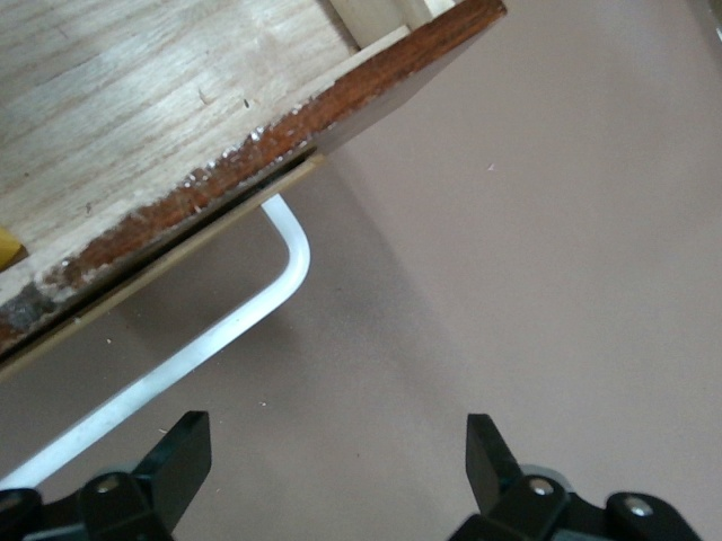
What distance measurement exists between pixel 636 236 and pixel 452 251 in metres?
0.175

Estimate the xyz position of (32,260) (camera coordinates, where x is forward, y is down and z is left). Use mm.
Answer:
(103, -3, 79)

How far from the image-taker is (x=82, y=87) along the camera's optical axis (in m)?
0.161

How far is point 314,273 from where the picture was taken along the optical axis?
300mm

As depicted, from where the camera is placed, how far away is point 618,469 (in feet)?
1.204

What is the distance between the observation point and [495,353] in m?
0.337

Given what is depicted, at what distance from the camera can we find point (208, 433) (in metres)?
0.155

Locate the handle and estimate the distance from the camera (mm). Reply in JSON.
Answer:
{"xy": [225, 331], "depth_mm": 151}

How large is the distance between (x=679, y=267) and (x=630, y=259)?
0.183ft

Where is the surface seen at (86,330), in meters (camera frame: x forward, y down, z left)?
(0.263, 0.034, 0.169)

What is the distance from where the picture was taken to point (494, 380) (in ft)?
1.103

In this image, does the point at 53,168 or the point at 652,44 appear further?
the point at 652,44

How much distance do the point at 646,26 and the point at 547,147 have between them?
0.151m

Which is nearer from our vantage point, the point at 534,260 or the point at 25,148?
the point at 25,148

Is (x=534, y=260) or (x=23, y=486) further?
(x=534, y=260)

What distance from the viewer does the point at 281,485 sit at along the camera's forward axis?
0.962 ft

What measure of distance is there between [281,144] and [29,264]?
0.218 ft

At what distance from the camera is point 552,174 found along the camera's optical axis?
0.351m
